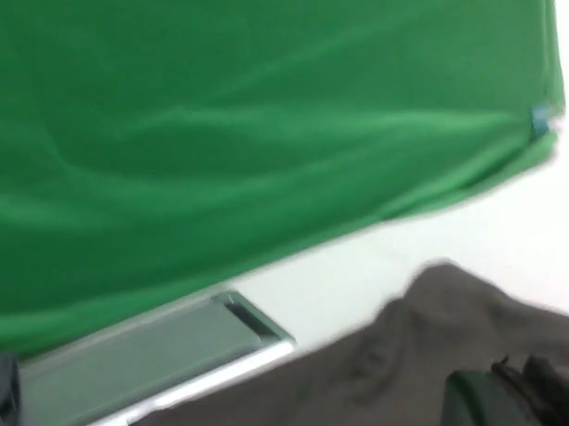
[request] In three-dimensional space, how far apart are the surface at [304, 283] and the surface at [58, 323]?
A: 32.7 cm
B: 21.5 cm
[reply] B
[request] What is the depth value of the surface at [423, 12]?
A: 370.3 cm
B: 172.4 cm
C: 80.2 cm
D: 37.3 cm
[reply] C
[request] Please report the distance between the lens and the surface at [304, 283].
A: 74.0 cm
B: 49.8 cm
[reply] A
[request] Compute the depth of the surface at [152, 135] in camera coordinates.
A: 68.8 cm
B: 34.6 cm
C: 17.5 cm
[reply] A
